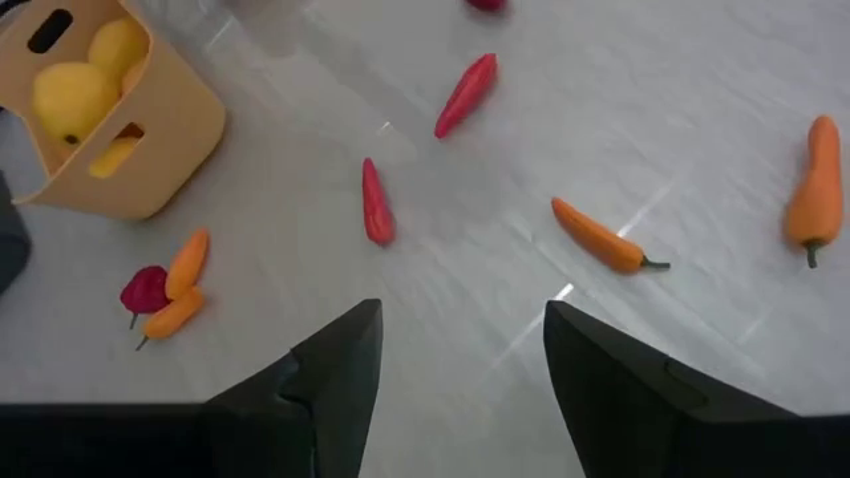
[request] What lateral offset do the fingertips have to make up to be aligned with the orange stick at (x=604, y=239)?
[reply] right: 7.2 cm
[request] If the gripper moves 5 cm in the direction it points, is it still short of the orange stick at (x=604, y=239), or not?
[reply] yes
